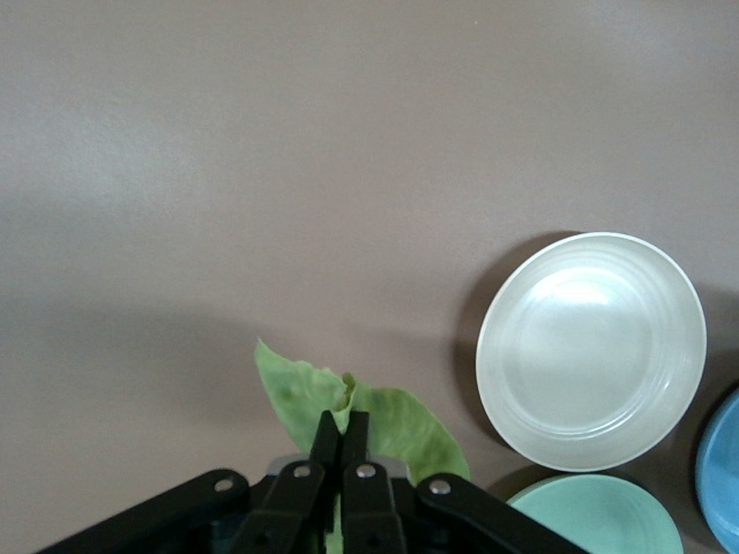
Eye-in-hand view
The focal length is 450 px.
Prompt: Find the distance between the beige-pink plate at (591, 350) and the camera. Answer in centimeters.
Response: The beige-pink plate at (591, 350) is at a depth of 37.4cm.

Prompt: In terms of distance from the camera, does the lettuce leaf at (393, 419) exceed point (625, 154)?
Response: no

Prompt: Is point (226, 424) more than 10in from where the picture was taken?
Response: yes

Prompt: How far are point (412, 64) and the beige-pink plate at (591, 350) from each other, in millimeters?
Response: Going straight from point (412, 64) to the beige-pink plate at (591, 350) covers 273mm.

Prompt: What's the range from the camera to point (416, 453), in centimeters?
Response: Point (416, 453) is at a depth of 15.5cm.

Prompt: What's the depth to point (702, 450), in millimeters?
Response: Measured from the camera, point (702, 450) is 382mm away.

